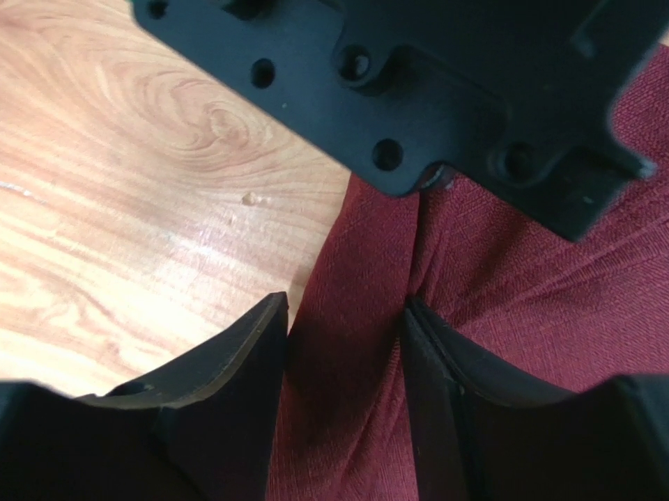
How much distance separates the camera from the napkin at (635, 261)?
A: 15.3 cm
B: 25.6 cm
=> A
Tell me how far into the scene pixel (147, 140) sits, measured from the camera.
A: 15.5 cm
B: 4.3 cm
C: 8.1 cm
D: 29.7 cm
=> A
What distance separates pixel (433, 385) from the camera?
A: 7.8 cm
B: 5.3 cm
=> A
